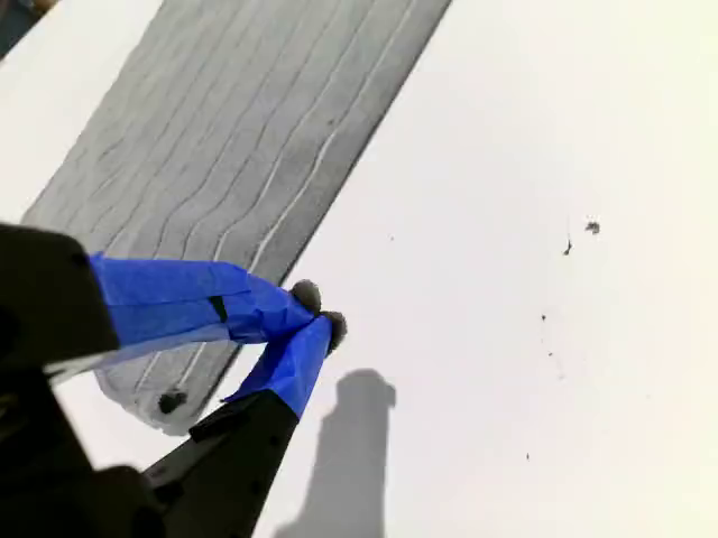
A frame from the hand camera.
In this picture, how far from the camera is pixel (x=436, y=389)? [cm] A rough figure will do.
Approx. 16 cm.
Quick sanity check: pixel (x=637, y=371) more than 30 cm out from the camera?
No.
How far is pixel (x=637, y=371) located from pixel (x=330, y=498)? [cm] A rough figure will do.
Approx. 10 cm.
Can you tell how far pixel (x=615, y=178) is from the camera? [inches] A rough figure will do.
Approx. 6 in.
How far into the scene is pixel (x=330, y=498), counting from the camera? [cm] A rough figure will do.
Approx. 16 cm.
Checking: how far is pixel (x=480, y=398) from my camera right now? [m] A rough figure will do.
Approx. 0.15 m.
